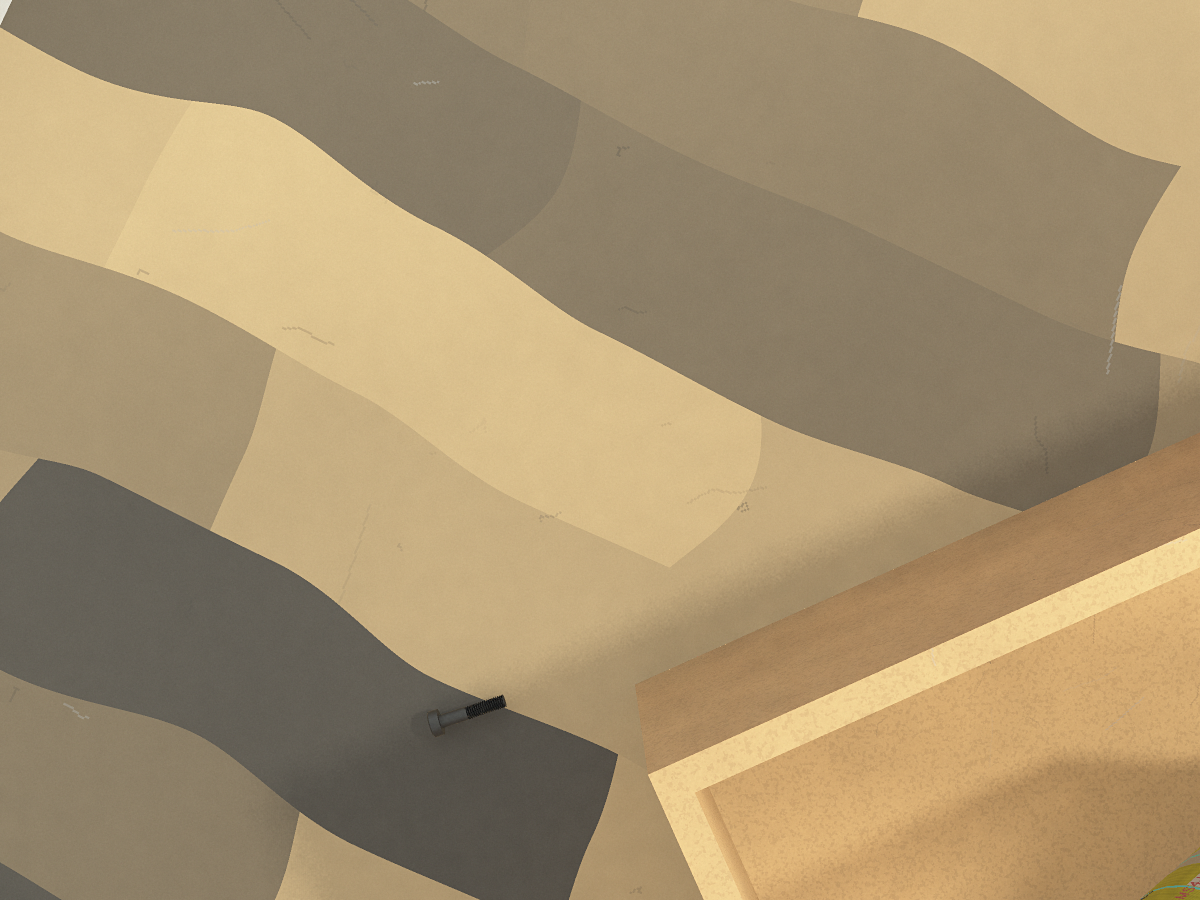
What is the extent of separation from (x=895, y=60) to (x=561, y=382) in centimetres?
13.3

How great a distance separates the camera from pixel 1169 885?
1.131 ft

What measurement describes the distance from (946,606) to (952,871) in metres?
0.12

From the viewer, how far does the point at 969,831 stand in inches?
17.23

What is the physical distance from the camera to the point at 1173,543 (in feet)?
1.05

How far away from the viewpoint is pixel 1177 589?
43.7 cm

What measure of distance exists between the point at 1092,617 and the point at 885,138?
14.9 centimetres

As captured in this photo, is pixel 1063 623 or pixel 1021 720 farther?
pixel 1021 720

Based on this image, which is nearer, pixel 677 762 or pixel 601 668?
pixel 677 762

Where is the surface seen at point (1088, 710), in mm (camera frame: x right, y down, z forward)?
(140, 74, 437)

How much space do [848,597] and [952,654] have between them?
0.349ft

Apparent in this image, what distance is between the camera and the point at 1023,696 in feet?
1.44

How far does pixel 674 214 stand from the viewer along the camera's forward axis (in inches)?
17.33

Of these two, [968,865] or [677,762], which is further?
[968,865]

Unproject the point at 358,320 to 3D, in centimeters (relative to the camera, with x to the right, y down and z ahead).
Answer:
(-6.9, -3.7, 44.0)

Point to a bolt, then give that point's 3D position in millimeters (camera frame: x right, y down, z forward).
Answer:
(462, 714), at (-39, 75, 435)

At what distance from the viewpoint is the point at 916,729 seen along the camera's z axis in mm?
437

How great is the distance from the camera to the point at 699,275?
44.0 centimetres
